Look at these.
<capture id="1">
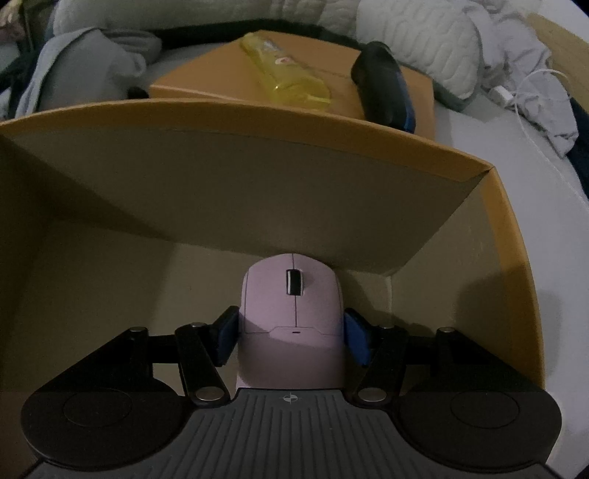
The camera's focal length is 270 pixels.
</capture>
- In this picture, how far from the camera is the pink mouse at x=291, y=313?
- Approximately 11.6 centimetres.
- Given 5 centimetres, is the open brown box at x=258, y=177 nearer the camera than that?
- No.
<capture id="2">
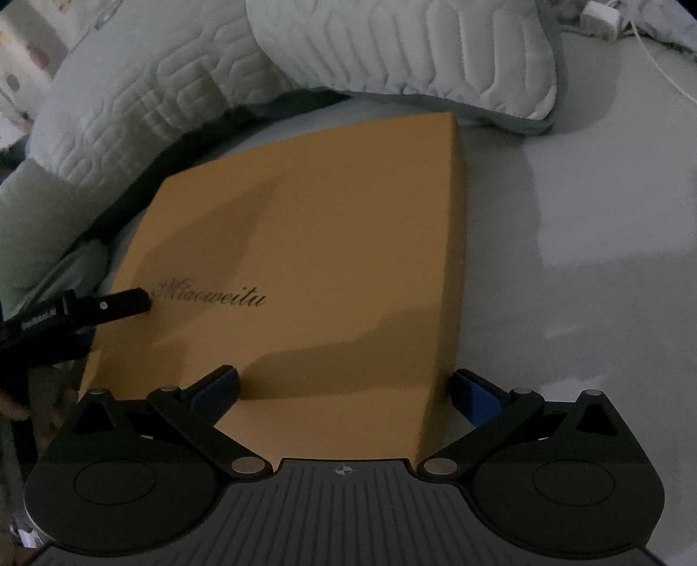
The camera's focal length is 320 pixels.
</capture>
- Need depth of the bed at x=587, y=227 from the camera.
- Approximately 14.4 centimetres.
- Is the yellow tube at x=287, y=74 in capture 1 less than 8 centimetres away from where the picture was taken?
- No.
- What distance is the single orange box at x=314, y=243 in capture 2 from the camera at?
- Approximately 14.8 centimetres.
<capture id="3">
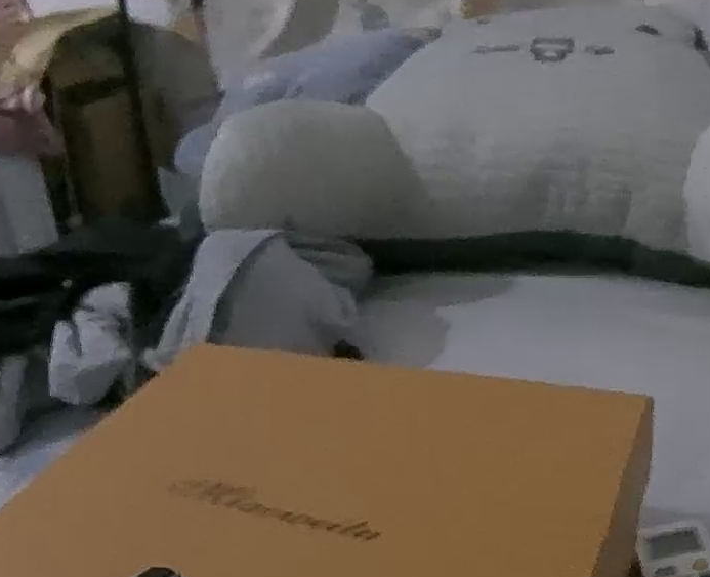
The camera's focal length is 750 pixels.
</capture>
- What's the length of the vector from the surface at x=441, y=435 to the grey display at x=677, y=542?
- Approximately 16.3 centimetres.
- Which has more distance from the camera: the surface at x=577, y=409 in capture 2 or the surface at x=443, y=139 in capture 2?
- The surface at x=443, y=139 in capture 2.
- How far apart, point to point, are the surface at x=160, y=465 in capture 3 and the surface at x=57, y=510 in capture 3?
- Approximately 5.7 centimetres.
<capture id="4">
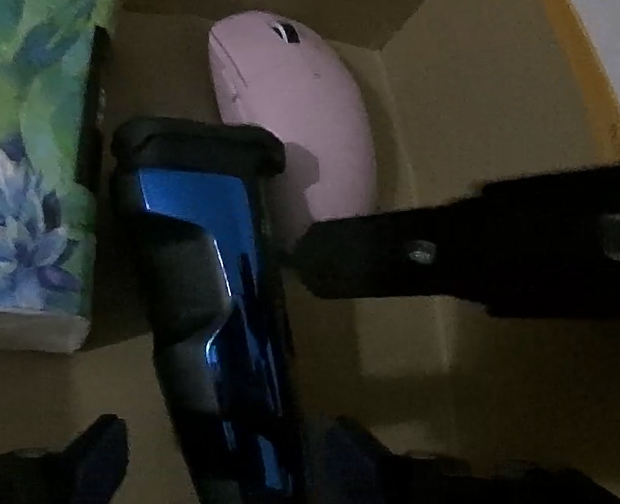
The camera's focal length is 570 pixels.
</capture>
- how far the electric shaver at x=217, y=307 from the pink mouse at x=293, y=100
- Approximately 8.9 centimetres.
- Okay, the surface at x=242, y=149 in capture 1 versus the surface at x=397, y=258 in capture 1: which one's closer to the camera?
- The surface at x=242, y=149 in capture 1.
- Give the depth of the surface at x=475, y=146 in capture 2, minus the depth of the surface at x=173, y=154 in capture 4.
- 4.4 centimetres.
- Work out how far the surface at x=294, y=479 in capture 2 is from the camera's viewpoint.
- Approximately 5.3 centimetres.
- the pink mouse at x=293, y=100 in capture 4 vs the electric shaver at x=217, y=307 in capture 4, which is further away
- The pink mouse.
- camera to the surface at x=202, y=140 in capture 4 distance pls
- Approximately 15.7 centimetres.
